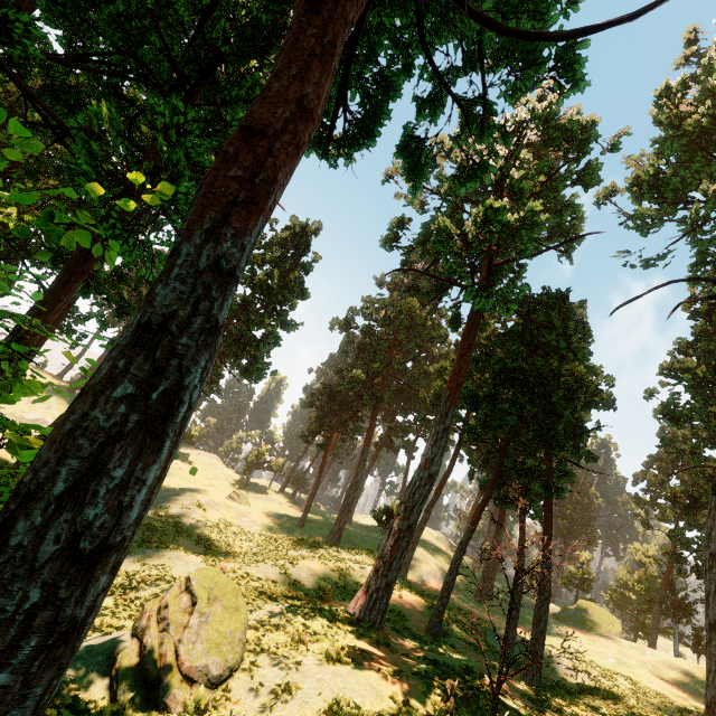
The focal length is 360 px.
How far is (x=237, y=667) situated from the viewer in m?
10.2

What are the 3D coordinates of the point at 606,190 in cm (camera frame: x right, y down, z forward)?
(1744, -1172, 2508)

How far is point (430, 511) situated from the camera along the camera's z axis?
33.9m

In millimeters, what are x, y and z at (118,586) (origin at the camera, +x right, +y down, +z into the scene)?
(-10746, 10245, 16031)

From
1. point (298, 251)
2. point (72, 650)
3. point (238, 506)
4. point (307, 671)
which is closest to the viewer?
point (72, 650)

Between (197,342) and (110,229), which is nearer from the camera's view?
(197,342)

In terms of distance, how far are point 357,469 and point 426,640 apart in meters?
24.6

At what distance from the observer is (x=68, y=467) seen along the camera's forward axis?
2246 millimetres

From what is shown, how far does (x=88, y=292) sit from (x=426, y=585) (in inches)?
1493

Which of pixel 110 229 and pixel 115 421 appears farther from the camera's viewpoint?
pixel 110 229

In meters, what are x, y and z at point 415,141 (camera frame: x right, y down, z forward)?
(1.71, -6.43, 10.64)

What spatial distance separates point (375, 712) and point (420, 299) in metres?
46.3

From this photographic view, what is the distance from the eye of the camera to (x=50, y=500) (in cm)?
217

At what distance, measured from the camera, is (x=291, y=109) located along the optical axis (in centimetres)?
364

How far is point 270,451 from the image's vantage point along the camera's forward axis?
78.8 m

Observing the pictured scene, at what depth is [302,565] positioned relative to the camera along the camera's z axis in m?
21.8

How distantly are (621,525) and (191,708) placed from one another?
92.8m

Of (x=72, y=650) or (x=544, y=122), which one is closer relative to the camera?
(x=72, y=650)

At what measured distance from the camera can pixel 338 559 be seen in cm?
2508

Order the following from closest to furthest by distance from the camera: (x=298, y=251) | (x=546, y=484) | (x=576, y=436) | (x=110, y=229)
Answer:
(x=110, y=229) < (x=546, y=484) < (x=576, y=436) < (x=298, y=251)

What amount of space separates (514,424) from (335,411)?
88.6ft

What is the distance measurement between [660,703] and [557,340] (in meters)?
24.1

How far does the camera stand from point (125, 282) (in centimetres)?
2305
